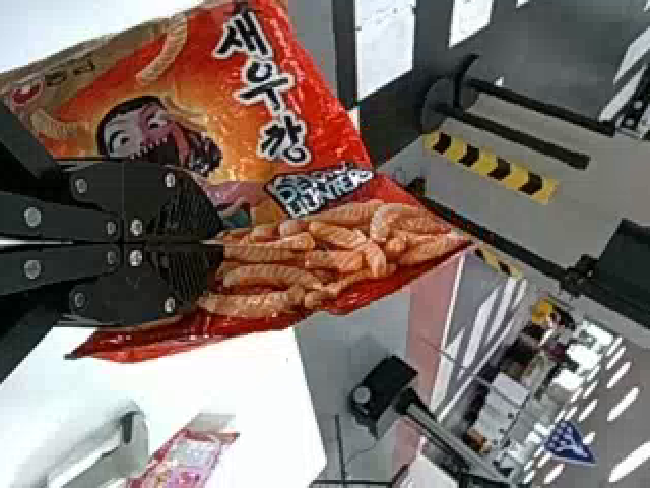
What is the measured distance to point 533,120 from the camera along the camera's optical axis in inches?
108.87

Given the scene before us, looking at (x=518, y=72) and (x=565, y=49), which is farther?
(x=565, y=49)

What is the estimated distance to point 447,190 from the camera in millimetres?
2670

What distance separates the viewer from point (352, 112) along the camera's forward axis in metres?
1.977

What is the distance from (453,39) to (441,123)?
1.505 feet

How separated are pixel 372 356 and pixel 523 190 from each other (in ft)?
6.939

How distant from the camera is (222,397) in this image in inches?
39.83

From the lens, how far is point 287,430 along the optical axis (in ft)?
4.493

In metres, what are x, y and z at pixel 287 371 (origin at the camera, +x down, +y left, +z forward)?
(0.333, 0.096, 1.168)

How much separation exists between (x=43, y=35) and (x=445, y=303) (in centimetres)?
468.5

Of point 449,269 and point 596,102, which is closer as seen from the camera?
point 449,269

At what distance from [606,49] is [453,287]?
10.241 feet

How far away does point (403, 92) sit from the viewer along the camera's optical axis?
86.14 inches

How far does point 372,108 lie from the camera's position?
2.077 metres

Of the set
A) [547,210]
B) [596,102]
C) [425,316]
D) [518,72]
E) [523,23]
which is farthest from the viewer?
[596,102]

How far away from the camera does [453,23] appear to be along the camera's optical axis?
2200 millimetres

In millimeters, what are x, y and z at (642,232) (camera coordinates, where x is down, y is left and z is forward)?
(-35, -1004, 1303)
